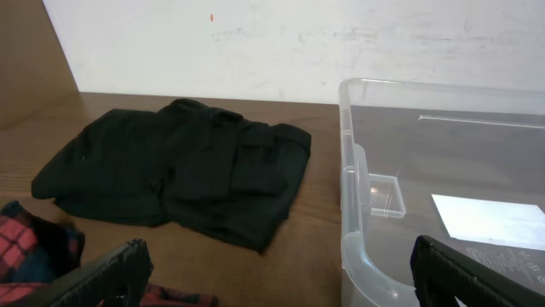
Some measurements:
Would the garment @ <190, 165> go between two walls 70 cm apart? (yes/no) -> Yes
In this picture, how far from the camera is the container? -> 34.0 cm
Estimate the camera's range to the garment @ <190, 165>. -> 30.9 cm
